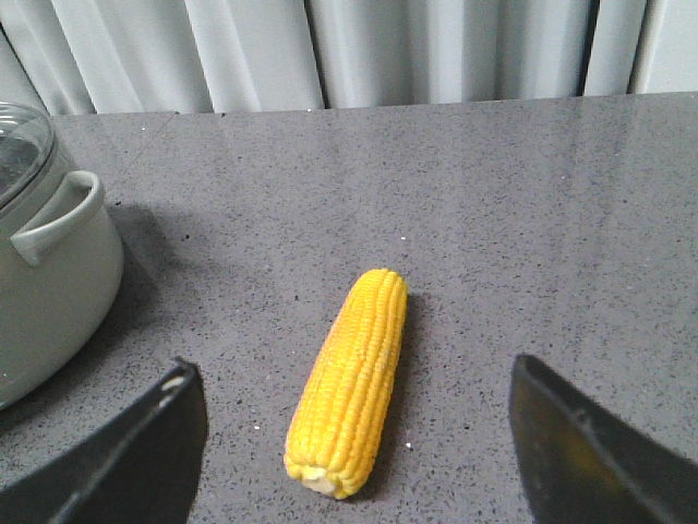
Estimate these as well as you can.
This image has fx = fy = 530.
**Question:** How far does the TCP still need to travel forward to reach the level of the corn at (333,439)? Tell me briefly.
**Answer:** Around 12.9 cm to go.

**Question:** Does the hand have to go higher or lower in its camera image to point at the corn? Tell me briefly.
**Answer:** Move down in the image.

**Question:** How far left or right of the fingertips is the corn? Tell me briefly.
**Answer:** 0.9 cm left, more or less.

